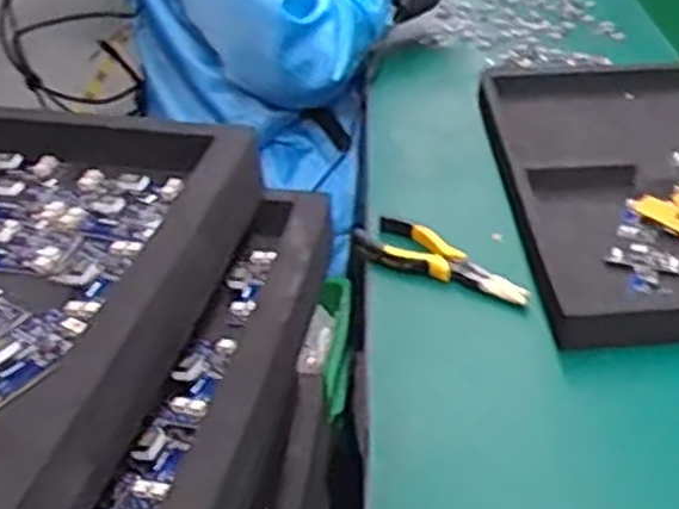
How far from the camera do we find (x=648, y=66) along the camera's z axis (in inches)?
39.35

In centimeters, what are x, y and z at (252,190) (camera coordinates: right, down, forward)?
(-4.6, -3.4, 46.3)

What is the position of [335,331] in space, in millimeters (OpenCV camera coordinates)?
(-3, 82, 906)

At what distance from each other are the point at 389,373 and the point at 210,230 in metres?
0.234

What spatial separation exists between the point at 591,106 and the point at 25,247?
0.648 metres

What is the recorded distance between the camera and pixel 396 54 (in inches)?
41.34

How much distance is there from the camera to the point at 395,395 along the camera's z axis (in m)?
0.581

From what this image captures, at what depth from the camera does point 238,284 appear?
1.465 feet

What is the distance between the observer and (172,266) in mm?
373

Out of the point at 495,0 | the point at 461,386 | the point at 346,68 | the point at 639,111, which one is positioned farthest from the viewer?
the point at 495,0

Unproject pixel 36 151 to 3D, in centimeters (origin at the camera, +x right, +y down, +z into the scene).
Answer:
(-16.2, -5.5, 48.0)

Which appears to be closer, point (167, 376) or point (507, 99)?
point (167, 376)

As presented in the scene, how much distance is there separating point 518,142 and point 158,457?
21.65 inches

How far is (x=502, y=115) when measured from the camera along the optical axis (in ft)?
2.851

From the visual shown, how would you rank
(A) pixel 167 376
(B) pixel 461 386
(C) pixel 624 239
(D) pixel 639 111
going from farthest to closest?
(D) pixel 639 111, (C) pixel 624 239, (B) pixel 461 386, (A) pixel 167 376

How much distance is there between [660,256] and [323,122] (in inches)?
21.53

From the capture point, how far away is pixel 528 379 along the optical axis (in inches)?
23.53

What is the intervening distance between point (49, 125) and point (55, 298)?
125mm

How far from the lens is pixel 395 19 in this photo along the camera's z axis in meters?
1.038

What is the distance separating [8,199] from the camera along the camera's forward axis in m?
0.452

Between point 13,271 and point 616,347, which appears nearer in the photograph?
point 13,271

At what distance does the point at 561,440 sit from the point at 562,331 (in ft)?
0.250

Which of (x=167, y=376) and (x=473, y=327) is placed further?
(x=473, y=327)
